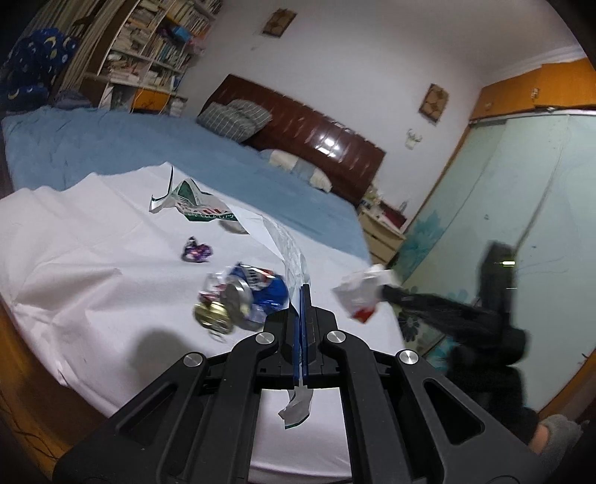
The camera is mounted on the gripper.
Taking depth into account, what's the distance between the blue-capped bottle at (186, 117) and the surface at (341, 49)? I can't answer that: there isn't a blue-capped bottle in the photo.
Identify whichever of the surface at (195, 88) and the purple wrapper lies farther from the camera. Depth comparison of the surface at (195, 88) and the purple wrapper: the farther is the surface at (195, 88).
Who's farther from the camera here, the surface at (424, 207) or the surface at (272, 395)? Measured from the camera, the farther of the surface at (424, 207) and the surface at (272, 395) is the surface at (424, 207).
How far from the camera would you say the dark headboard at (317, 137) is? The dark headboard at (317, 137) lies at roughly 211.6 cm from the camera.
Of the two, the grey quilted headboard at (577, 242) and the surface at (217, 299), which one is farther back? I can't spot any grey quilted headboard.
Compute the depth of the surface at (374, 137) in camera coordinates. The estimated depth of the surface at (374, 137) from the camera is 215.3 cm.
